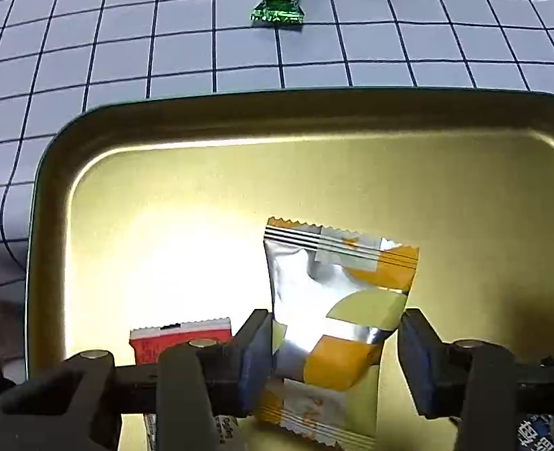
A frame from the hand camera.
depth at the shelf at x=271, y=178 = Shelf not visible.
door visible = No.
gold tray position in the image = x=81, y=196
nearest to cam (the point at x=227, y=165|the orange packet at x=335, y=297) = The orange packet at x=335, y=297.
distance from the point at x=459, y=163 to the point at x=37, y=210 = 21.5 centimeters.
